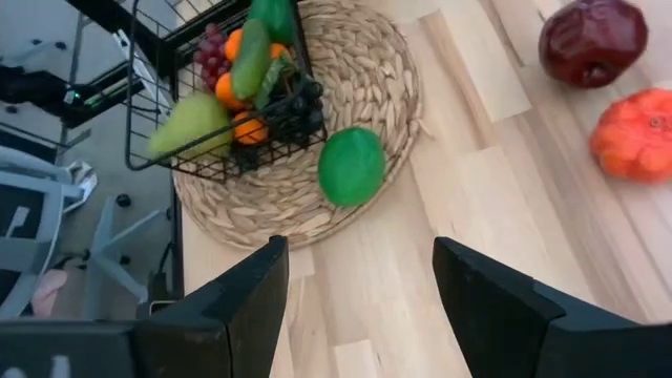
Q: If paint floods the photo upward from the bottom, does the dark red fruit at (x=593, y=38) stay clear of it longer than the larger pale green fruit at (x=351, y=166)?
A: Yes.
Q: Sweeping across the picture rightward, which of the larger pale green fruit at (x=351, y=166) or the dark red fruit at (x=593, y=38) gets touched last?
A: The dark red fruit.
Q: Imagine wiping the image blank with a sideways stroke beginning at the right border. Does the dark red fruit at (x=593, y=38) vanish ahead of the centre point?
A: Yes.
